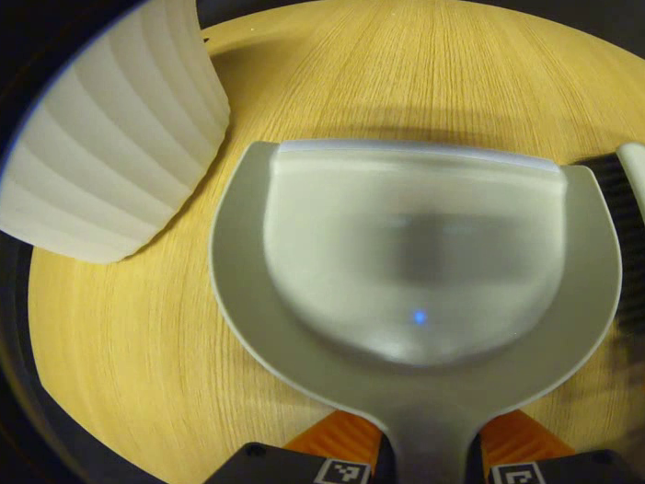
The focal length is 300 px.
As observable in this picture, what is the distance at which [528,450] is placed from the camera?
0.05 metres

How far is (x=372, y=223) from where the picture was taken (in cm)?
14.0

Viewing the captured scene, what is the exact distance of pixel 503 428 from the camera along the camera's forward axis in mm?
70

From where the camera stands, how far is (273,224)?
0.15 metres

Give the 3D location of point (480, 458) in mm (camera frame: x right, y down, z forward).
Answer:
(41, 77, 58)

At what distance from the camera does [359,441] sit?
0.08m

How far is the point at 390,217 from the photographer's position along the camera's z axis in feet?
0.45

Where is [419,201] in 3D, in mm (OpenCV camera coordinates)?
(46, -23, 136)

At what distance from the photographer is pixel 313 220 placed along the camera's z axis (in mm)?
148

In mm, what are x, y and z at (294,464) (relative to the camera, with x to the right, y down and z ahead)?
(-16, 71, 64)

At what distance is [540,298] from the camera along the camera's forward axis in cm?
10.9

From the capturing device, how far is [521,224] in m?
0.12
